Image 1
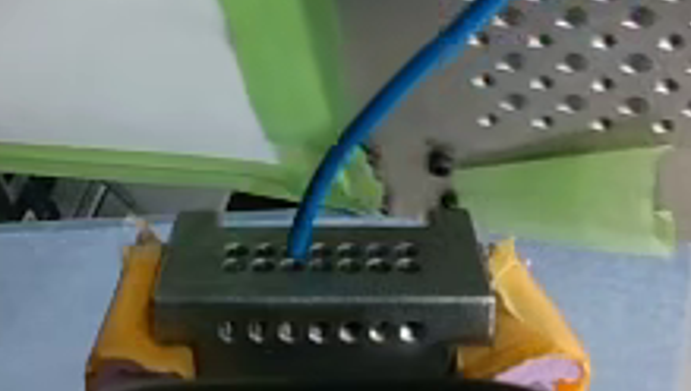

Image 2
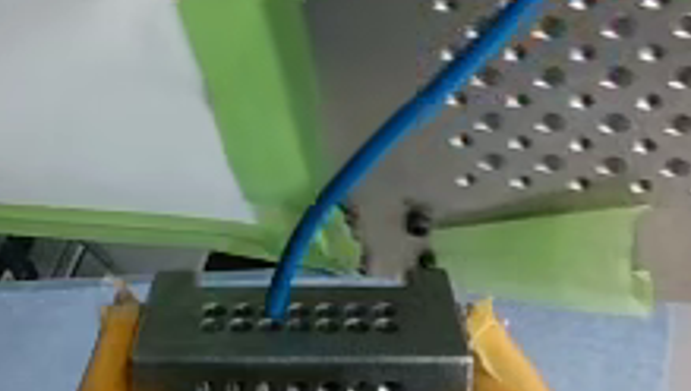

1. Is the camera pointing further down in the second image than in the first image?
no
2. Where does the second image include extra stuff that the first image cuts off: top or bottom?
top
